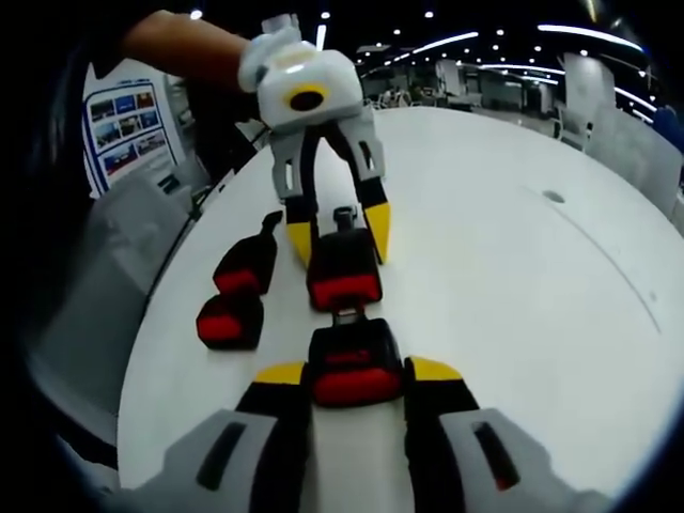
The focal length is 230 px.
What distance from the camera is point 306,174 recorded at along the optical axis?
0.589 ft

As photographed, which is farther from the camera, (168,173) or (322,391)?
(168,173)

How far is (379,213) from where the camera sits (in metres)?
0.173

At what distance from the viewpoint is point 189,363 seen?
144 millimetres

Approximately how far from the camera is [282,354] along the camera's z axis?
0.470ft

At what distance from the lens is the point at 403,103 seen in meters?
4.521

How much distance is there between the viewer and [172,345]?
16.0 centimetres

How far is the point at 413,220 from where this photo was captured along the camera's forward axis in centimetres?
23.1

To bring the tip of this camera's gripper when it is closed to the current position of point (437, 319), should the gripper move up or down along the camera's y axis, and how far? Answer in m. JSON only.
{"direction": "up", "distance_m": 0.023}

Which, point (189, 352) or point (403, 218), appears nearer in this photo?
point (189, 352)

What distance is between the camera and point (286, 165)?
6.74 inches

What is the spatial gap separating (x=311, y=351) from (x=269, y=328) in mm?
61

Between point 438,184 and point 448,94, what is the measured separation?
5883mm

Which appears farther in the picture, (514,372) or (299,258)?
(299,258)

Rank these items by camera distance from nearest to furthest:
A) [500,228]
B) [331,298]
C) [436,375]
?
[436,375]
[331,298]
[500,228]

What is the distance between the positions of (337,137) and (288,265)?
128mm

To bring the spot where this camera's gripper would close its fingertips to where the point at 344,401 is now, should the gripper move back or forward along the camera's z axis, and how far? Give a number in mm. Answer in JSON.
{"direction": "back", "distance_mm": 27}

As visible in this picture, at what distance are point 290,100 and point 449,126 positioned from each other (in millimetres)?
736

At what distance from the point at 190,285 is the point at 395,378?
25.3cm

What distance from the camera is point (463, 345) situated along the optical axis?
0.122 metres

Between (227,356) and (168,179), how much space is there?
1.961m

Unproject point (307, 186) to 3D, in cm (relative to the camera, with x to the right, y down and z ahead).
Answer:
(-3.5, -6.3, 17.9)

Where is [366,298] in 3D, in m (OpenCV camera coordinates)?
(0.011, 0.025, 0.152)

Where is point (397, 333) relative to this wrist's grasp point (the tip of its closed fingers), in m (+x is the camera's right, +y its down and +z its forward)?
(0.027, -0.014, 0.015)

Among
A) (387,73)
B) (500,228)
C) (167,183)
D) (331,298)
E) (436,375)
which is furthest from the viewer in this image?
(387,73)

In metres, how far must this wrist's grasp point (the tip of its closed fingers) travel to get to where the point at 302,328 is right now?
0.051

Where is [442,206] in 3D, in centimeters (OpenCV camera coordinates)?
(10.9, -6.4, 24.2)
